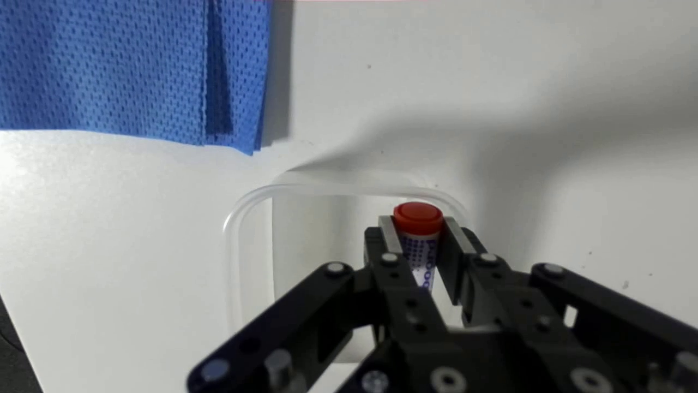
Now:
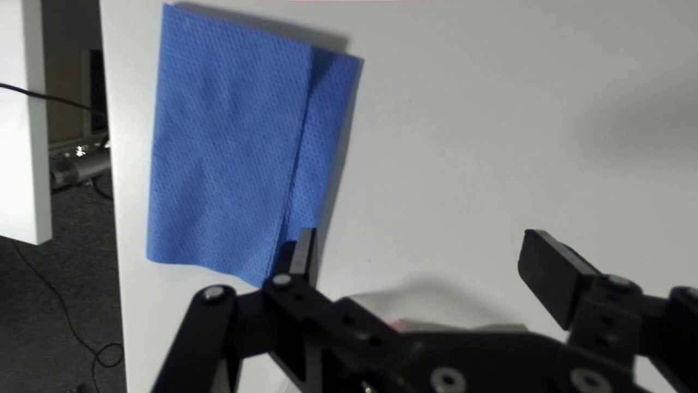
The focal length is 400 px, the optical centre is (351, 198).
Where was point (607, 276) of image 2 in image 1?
on the gripper
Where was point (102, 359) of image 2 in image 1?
hidden
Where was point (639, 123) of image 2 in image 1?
out of view
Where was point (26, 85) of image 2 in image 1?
out of view
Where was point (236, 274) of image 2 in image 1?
[149, 134]
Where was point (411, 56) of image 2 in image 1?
out of view
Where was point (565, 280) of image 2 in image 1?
on the gripper
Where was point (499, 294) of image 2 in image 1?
[565, 87]
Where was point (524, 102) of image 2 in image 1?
out of view
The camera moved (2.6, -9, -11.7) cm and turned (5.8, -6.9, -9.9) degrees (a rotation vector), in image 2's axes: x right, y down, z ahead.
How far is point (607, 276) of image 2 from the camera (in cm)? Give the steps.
In image 1: it moves with the camera, so can't triangulate
Estimated depth ~ 12.5 cm
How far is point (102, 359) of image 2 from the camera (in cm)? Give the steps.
In image 1: hidden, so can't triangulate
Estimated depth ~ 141.5 cm
